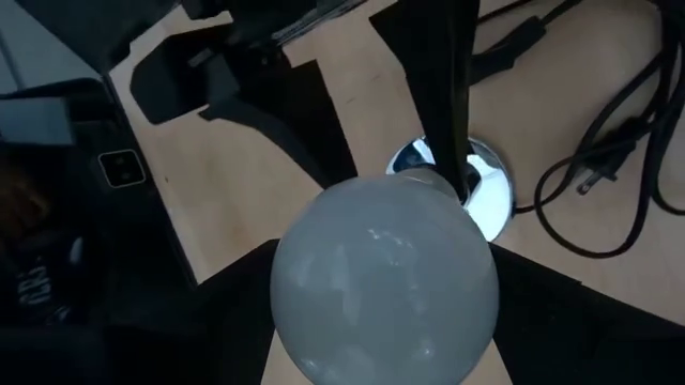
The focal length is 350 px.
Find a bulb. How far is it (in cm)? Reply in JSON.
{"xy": [386, 295], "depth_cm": 7.6}
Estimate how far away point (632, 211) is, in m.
0.222
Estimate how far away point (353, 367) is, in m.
0.077
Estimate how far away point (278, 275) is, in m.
0.084
